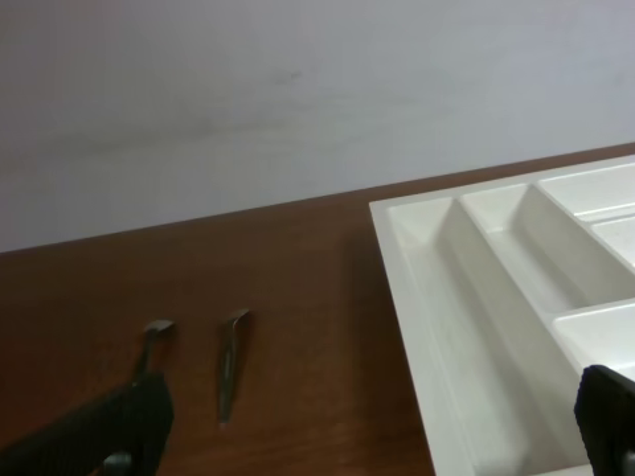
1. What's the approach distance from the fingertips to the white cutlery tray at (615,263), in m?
Around 0.208 m forward.
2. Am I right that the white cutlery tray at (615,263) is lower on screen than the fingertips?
No.
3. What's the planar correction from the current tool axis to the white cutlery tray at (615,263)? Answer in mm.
Shift 178 mm to the right and 84 mm down.
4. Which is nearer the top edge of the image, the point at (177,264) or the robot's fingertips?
The point at (177,264) is closer to the top edge than the robot's fingertips.
